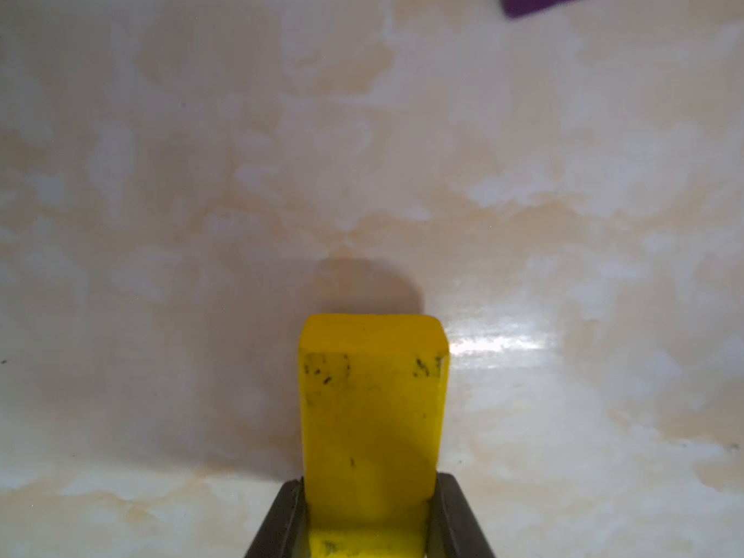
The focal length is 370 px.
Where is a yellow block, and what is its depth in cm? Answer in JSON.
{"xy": [373, 361], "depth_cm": 6.8}
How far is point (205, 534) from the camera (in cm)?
10.8
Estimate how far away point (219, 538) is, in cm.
10.9
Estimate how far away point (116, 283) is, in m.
0.079
